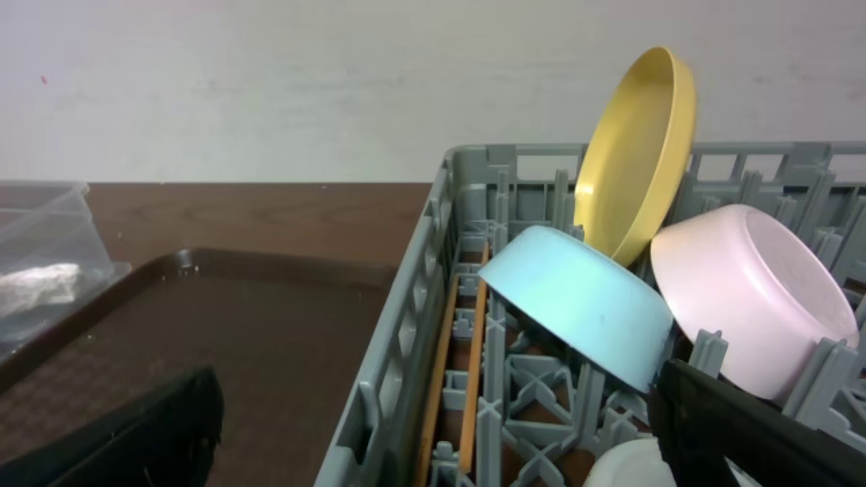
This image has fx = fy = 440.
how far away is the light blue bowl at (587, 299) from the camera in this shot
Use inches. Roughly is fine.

approximately 9 inches

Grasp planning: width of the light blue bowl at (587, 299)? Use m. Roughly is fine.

approximately 0.05 metres

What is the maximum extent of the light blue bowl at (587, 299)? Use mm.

approximately 100 millimetres

